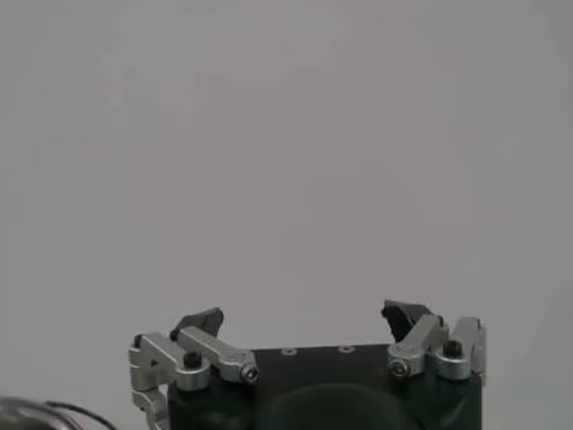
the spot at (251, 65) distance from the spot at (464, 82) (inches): 9.5
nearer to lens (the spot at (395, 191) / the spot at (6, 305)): spot at (395, 191)
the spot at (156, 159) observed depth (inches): 20.8
